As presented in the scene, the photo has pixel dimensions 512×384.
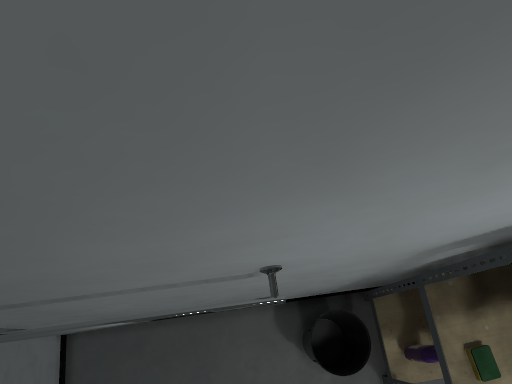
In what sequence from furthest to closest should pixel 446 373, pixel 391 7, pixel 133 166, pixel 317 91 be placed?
pixel 446 373
pixel 133 166
pixel 317 91
pixel 391 7

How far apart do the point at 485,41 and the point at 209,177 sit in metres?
0.200

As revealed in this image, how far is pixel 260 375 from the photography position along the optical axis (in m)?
1.638

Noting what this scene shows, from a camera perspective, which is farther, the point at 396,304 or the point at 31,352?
the point at 396,304

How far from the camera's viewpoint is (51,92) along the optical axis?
0.181 m

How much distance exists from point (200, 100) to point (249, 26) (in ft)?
0.184

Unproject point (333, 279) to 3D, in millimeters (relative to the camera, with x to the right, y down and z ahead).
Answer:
(244, 276, 1192)

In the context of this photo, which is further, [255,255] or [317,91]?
[255,255]

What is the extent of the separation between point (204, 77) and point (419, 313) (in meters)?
1.784

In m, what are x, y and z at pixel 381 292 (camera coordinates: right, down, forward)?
(0.528, 0.423, 1.591)

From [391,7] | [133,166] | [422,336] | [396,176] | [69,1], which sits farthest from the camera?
[422,336]

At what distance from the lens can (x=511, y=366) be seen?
119.1 cm

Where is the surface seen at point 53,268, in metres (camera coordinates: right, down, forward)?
(-0.280, 0.106, 0.523)

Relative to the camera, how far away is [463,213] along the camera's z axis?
0.558 metres

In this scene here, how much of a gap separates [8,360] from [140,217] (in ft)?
3.873

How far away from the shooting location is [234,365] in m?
1.644

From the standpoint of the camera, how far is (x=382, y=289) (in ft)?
5.178

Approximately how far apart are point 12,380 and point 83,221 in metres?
1.196

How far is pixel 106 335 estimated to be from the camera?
1.646 meters

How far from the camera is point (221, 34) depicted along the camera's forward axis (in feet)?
0.530

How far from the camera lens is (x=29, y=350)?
133.4 centimetres

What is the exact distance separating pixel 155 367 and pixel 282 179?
1562 millimetres

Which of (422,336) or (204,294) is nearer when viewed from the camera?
(204,294)
